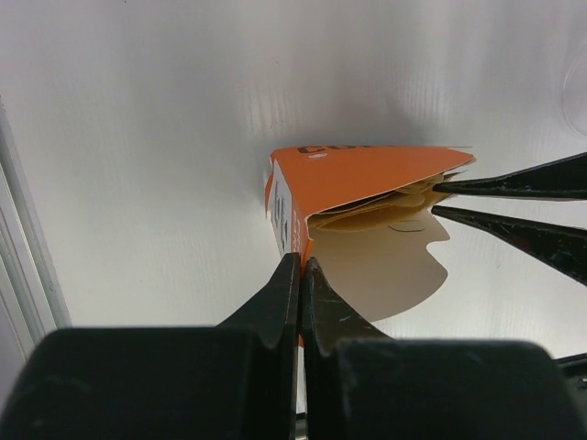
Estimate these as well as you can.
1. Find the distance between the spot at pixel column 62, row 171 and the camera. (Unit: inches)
9.4 in
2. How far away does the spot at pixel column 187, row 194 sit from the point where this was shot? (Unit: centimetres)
25.8 cm
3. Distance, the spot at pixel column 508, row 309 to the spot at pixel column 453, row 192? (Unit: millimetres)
222 mm
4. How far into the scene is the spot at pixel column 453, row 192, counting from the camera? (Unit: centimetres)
19.6 cm
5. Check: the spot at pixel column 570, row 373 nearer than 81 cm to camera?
yes
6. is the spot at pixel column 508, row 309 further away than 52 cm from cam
no
